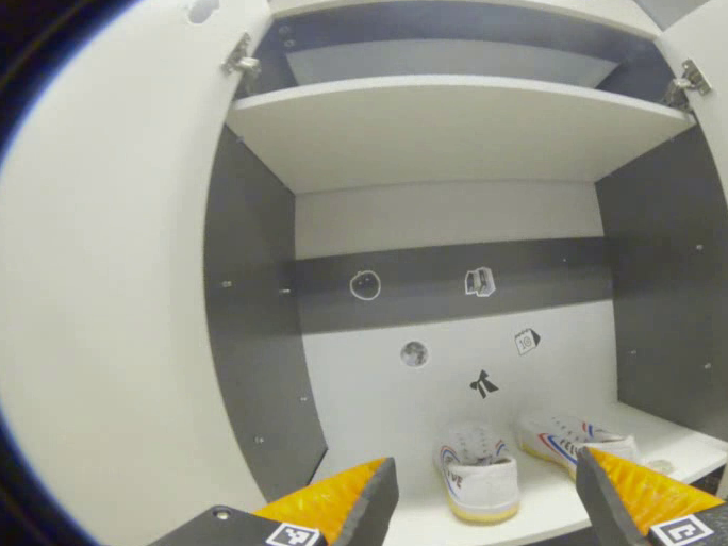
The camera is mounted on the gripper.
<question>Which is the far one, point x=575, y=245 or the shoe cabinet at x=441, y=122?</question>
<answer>point x=575, y=245</answer>
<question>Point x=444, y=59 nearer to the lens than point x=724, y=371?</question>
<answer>nope</answer>
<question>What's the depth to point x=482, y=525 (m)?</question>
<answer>approximately 0.231 meters</answer>
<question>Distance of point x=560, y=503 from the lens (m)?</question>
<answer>approximately 0.219 meters</answer>
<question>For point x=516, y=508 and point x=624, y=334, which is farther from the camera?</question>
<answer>point x=624, y=334</answer>
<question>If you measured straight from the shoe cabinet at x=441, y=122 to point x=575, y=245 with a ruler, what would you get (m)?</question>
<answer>approximately 0.318 meters</answer>
